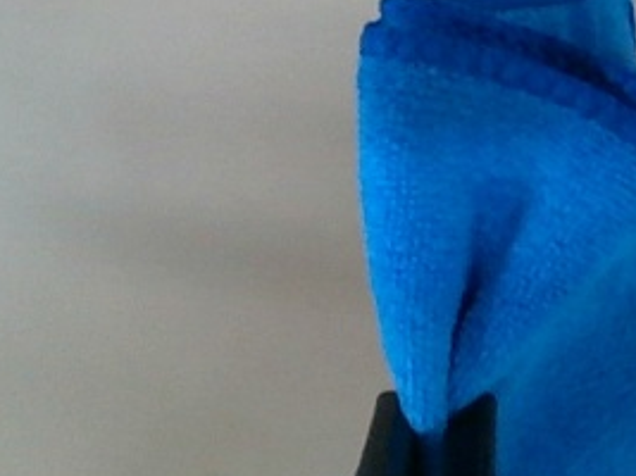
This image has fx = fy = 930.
Not the pixel distance, the real one: how far is pixel column 470, row 48 from the towel at column 537, row 248? Reply in plain English. Roughly 0.034 meters in a straight line.
How far from pixel column 549, row 258 is pixel column 544, row 55? Reply in plain English. Best guess: 0.033 meters.
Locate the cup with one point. This photo doesn't show any cup.
